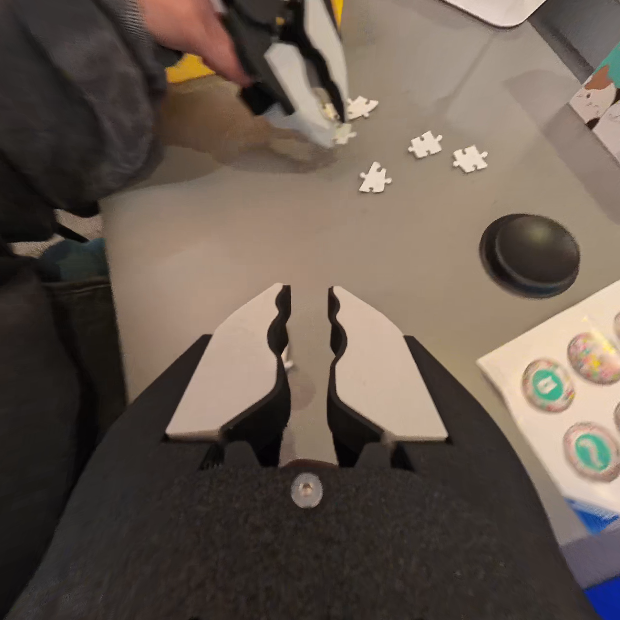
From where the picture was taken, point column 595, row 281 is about 24.8 cm away.
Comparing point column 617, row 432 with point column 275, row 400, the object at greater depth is point column 617, row 432.
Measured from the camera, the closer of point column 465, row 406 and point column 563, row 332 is point column 465, row 406.
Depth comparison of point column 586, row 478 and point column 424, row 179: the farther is point column 424, row 179.
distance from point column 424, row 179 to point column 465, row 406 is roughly 28.7 cm
